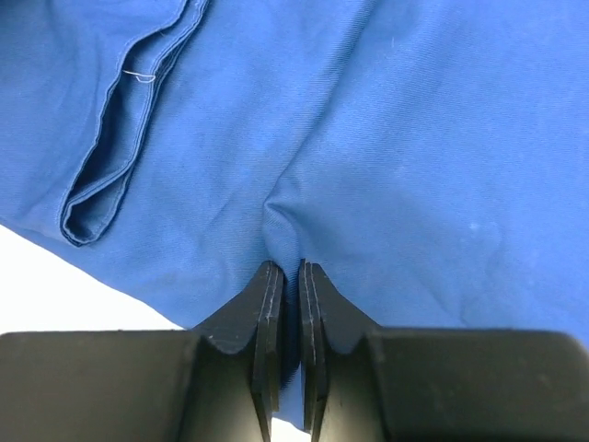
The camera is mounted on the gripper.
[request] I need the approach-axis distance from the fingertips to the cloth near (396, 143).
[reply] It's 5.7cm.
[request] Before grasping the cloth near (396, 143), does the gripper need to go left?
[reply] nope
